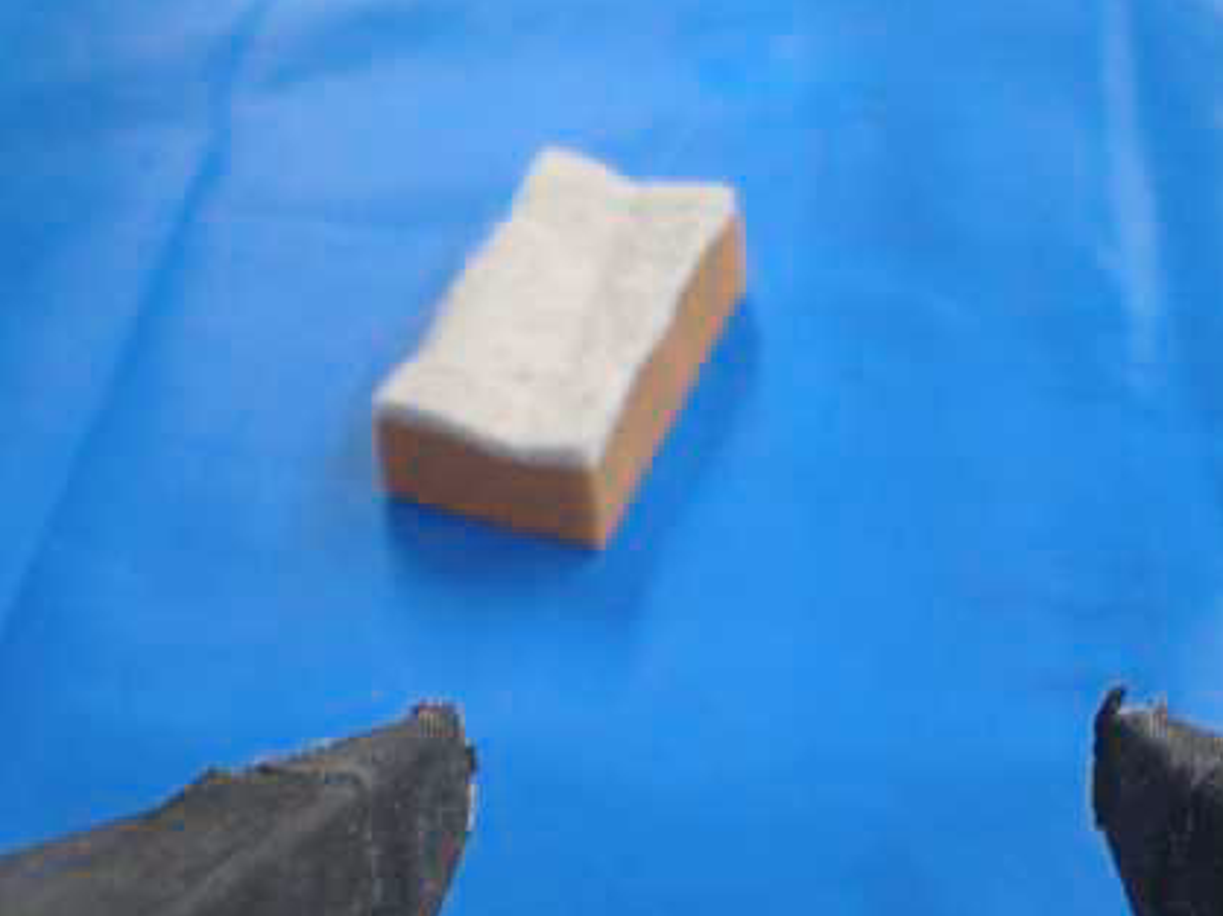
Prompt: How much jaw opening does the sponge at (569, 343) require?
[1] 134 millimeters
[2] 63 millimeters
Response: 2

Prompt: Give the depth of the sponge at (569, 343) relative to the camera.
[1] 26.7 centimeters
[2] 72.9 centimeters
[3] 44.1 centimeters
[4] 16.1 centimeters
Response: 3

